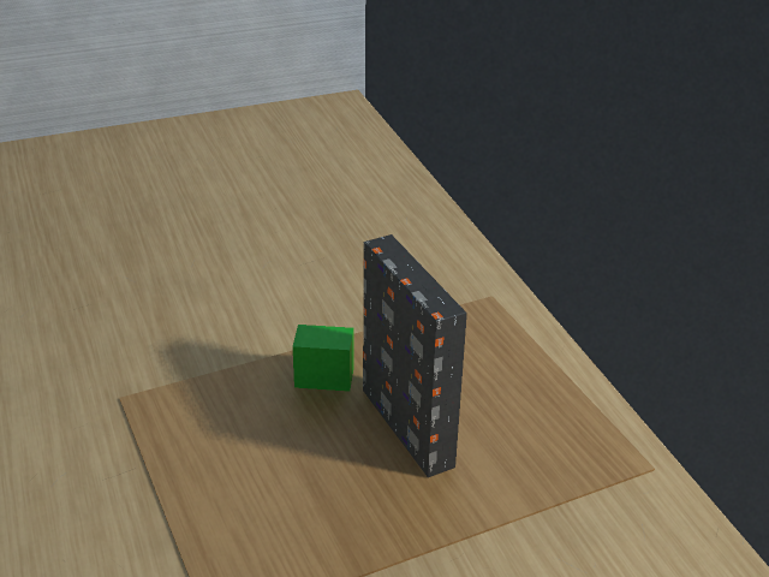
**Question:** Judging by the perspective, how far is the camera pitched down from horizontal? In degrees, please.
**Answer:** 35

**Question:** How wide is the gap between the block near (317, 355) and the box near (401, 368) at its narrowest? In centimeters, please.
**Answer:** 1.3

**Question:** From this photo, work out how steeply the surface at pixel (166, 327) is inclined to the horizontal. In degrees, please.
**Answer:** 0

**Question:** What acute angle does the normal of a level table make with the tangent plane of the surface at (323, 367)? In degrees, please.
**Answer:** 0

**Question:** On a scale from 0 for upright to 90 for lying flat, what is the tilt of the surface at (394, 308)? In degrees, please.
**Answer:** 0

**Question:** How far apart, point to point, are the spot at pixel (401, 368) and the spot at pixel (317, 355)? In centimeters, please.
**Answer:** 11.5

